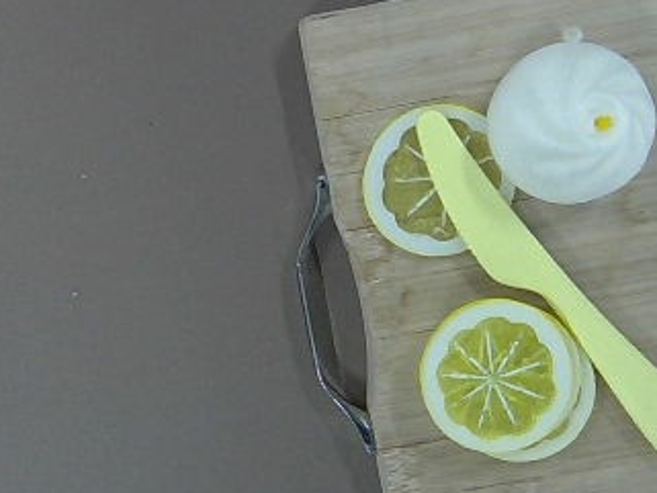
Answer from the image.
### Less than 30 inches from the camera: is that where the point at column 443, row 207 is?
yep

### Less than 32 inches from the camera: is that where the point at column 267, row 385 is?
yep

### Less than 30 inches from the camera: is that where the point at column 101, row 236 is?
yep

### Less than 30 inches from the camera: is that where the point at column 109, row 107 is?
yep

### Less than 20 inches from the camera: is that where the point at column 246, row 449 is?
yep

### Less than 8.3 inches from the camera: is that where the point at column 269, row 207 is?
nope

